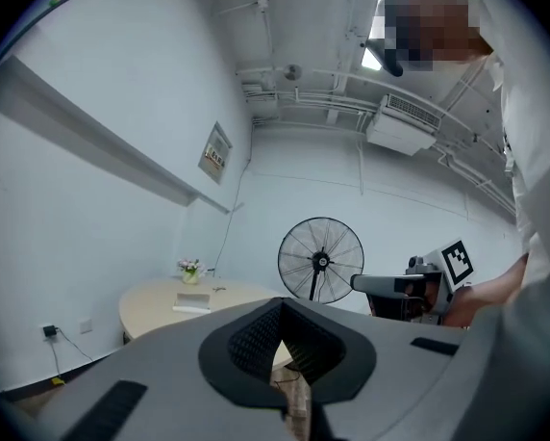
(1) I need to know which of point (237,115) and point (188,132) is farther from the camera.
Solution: Point (237,115)
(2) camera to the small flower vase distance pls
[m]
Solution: 0.87 m
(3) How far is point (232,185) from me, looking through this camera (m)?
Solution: 1.91 m
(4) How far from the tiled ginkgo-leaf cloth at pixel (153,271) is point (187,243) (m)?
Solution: Tiled ginkgo-leaf cloth not found
